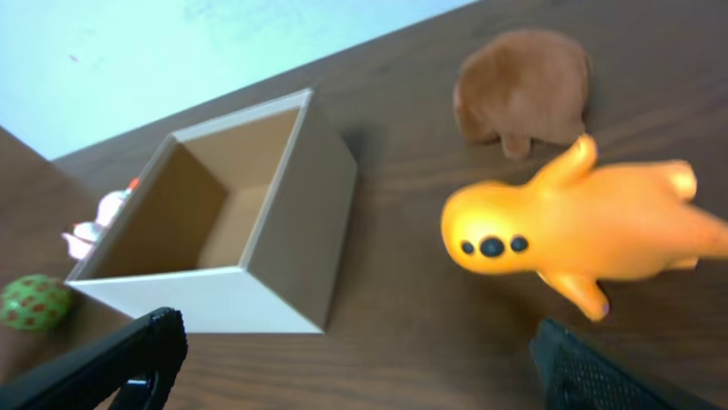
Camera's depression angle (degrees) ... 44
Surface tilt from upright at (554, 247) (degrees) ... 33
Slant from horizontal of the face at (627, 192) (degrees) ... 9
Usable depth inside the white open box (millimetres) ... 102
